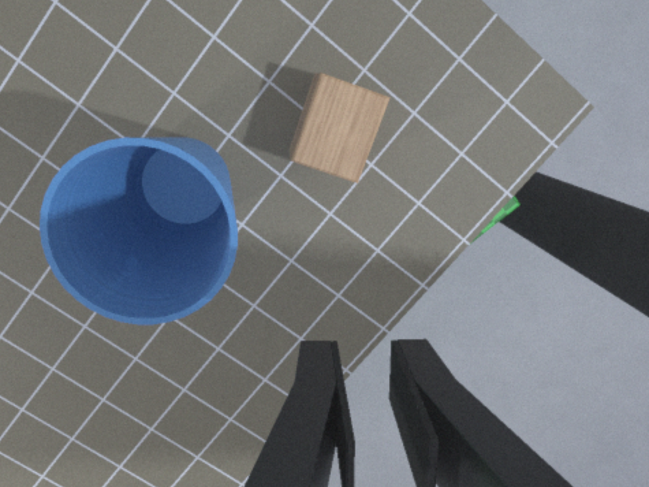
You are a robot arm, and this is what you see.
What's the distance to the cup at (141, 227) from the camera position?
The cup at (141, 227) sits about 28.2 cm away.
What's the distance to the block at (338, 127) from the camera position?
The block at (338, 127) sits about 26.5 cm away.
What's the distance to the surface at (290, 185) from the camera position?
The surface at (290, 185) sits about 31.4 cm away.
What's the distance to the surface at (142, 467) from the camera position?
The surface at (142, 467) sits about 37.0 cm away.
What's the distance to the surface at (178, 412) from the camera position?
The surface at (178, 412) sits about 35.8 cm away.
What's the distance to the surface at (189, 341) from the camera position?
The surface at (189, 341) sits about 34.2 cm away.
